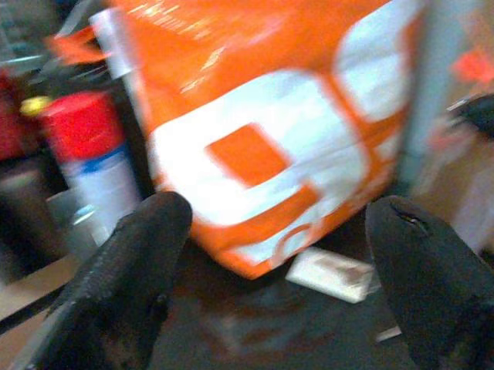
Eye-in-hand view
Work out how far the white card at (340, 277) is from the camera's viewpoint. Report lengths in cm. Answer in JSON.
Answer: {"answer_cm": 35.3}
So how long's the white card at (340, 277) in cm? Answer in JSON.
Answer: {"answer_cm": 8.4}
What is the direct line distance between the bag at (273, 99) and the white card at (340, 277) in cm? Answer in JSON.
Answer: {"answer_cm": 21.4}
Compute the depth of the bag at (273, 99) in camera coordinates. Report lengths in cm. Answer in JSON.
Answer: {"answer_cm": 26.0}
